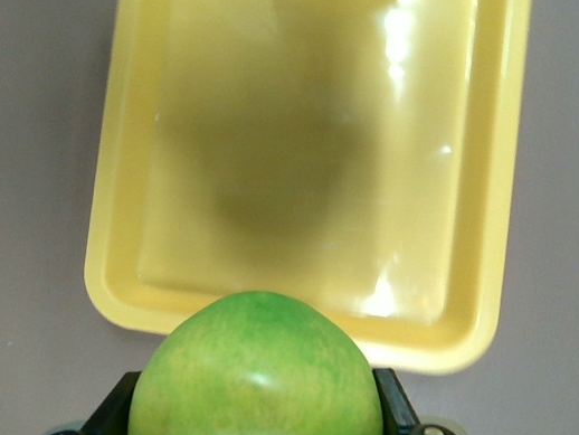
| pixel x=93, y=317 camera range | 12 in. |
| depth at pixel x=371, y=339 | 10 in. |
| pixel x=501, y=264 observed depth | 10 in. |
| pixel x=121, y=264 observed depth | 11 in. |
